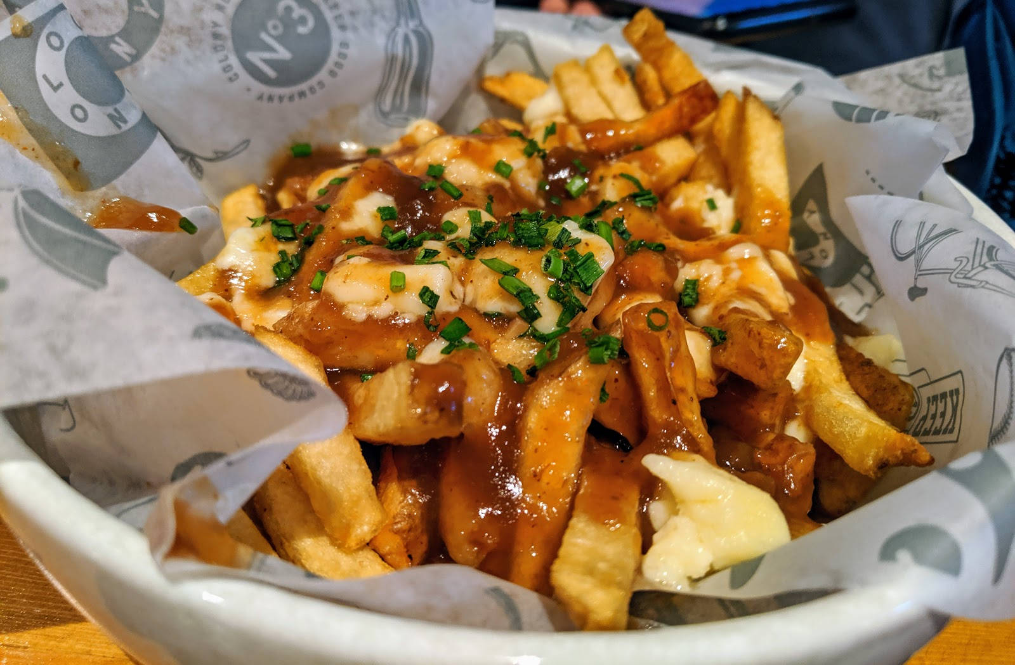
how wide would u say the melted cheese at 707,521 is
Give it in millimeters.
approx. 28 millimeters

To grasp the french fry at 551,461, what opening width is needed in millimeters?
approx. 13 millimeters

